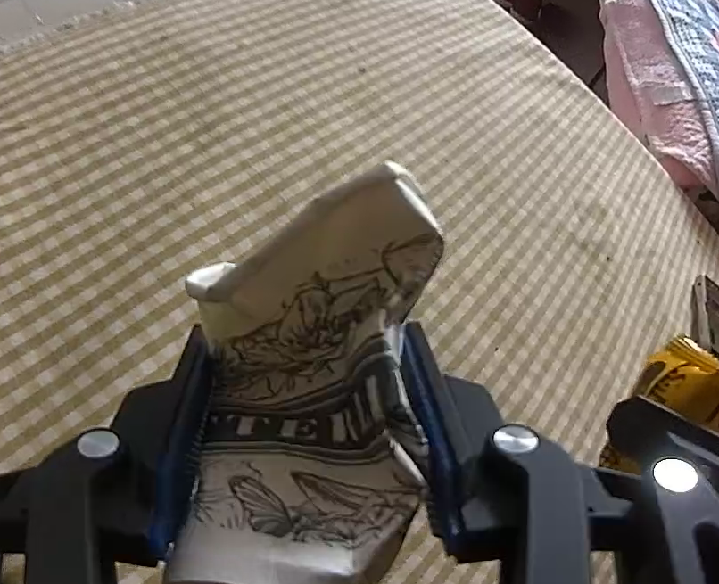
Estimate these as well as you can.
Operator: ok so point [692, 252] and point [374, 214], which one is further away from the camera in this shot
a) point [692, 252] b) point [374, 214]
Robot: a
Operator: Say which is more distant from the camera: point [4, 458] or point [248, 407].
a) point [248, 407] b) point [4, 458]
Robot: b
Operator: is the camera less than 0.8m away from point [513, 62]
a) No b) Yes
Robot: b
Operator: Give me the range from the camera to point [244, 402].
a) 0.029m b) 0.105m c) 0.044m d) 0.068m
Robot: b
